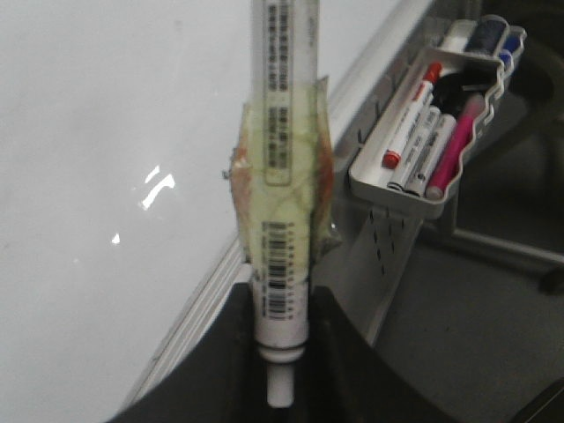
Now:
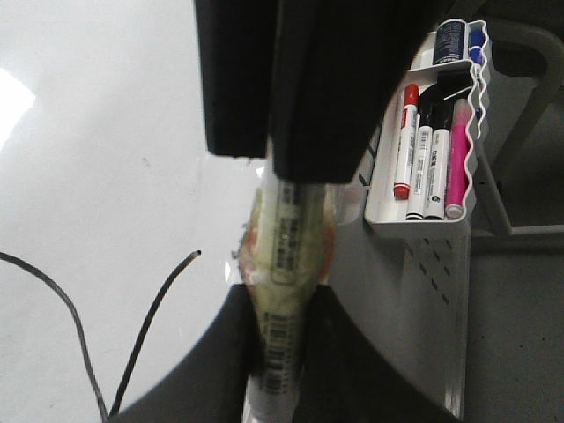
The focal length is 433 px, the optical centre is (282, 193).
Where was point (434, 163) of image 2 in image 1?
[431, 144]
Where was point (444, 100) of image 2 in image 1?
[462, 89]
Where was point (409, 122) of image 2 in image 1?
[421, 98]
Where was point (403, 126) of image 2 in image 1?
[414, 99]
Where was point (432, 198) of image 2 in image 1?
[418, 175]
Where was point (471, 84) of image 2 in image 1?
[493, 83]
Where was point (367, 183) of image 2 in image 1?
[362, 141]
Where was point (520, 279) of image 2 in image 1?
[444, 276]
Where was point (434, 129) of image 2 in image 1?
[442, 113]
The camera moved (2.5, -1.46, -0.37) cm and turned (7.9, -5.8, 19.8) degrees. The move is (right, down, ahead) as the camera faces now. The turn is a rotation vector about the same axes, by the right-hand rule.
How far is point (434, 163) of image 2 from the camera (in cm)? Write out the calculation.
Same point in image 1: (431, 144)
Lens distortion: small
Corrected for the turn = (431, 144) rotated by (-7.9, 5.8, -19.8) degrees = (462, 146)
Shift in x = 462 - 434 = 28 px
Pixels from centre = 462 - 282 = 180 px
Depth = (focal length * move right - pixels from centre * move ahead) / shift = (433 * 2.5 - 180 * (-0.37)) / 28 = (1082.5 - (-66.6)) / 28 = 1149.1 / 28 = 41.0 cm
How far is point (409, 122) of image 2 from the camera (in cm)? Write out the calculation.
Same point in image 1: (421, 98)
Lens distortion: small
Corrected for the turn = (421, 98) rotated by (-7.9, 5.8, -19.8) degrees = (434, 107)
Shift in x = 434 - 409 = 25 px
Pixels from centre = 434 - 282 = 152 px
Depth = (focal length * move right - pixels from centre * move ahead) / shift = (433 * 2.5 - 152 * (-0.37)) / 25 = (1082.5 - (-56.24)) / 25 = 1138.74 / 25 = 45.5 cm
